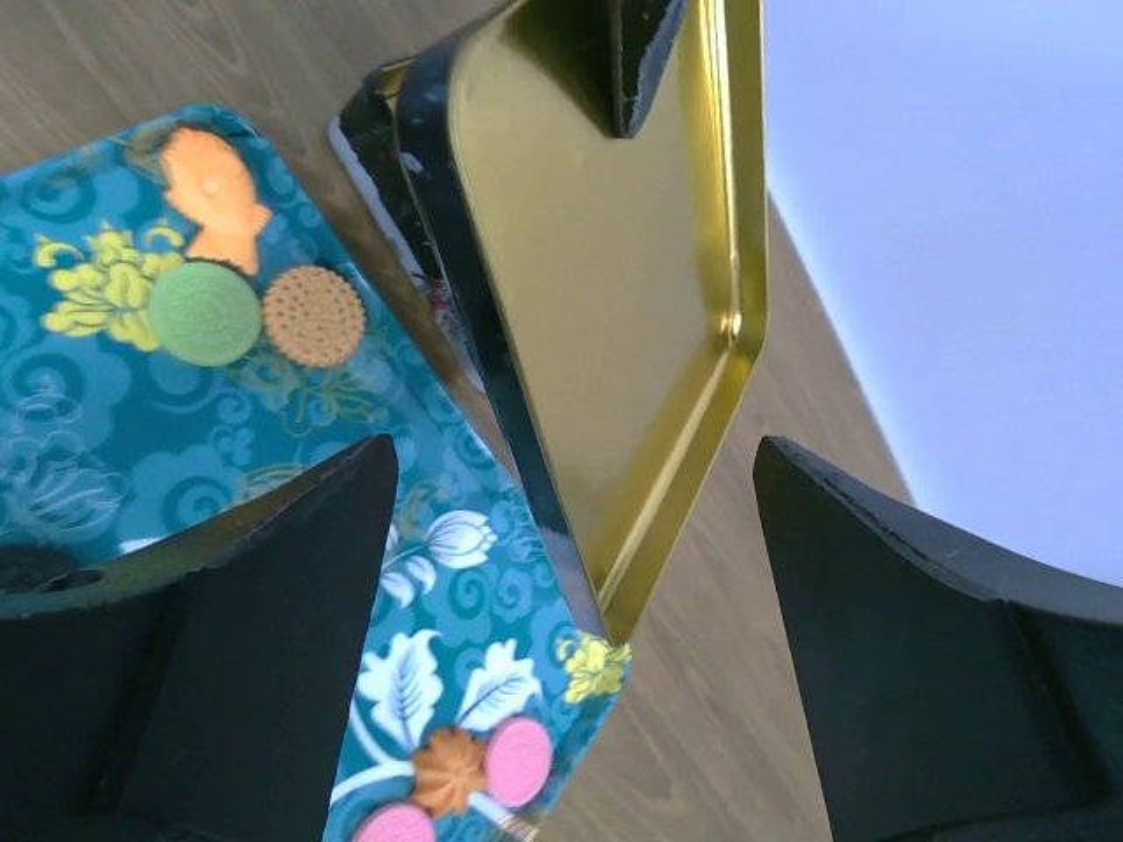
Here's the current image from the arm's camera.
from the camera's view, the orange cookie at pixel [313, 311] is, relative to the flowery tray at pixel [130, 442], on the right.
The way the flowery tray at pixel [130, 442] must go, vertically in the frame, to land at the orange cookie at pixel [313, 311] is up.
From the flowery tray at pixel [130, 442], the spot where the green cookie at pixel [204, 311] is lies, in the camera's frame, 2.2cm right, 5.5cm up and 1.6cm forward.
